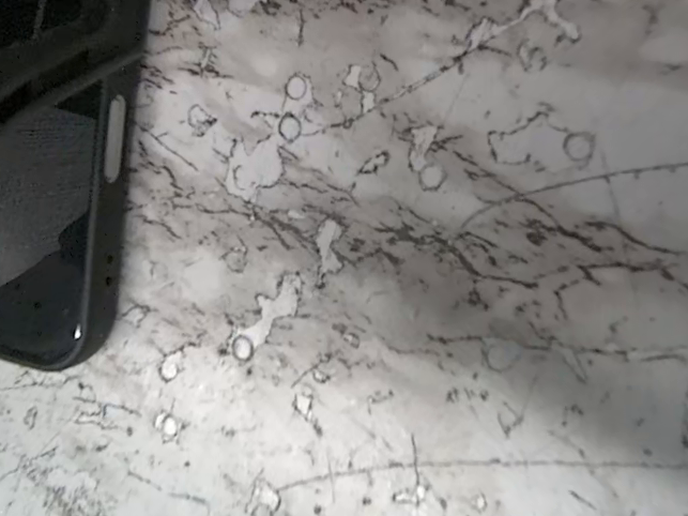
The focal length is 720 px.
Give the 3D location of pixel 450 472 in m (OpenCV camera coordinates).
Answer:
(0.022, 0.040, 0.151)

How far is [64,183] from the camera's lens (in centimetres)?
16.5

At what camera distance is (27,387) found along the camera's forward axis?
18.6cm

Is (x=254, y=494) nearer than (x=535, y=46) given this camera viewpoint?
No

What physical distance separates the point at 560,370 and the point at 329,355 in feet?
0.156

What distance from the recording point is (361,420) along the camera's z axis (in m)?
0.156

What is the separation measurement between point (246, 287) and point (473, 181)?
55mm

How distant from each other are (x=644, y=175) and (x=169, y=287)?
10.5cm

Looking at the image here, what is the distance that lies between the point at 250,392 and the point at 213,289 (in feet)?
0.075

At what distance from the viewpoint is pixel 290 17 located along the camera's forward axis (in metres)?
0.151

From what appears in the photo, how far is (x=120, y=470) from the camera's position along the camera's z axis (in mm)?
179

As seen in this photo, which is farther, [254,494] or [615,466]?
[254,494]

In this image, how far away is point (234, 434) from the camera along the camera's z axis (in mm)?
167

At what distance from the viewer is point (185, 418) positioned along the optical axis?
0.561ft

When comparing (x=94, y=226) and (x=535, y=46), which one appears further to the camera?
(x=94, y=226)

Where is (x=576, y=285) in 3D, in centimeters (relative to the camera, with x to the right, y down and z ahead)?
(4.4, 0.4, 13.8)

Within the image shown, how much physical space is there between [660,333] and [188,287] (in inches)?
3.92

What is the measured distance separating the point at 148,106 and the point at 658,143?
110 mm

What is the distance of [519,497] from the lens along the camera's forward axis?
0.480 feet

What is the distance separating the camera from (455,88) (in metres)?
0.141

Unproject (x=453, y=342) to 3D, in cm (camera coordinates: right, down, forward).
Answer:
(2.2, 1.5, 14.7)
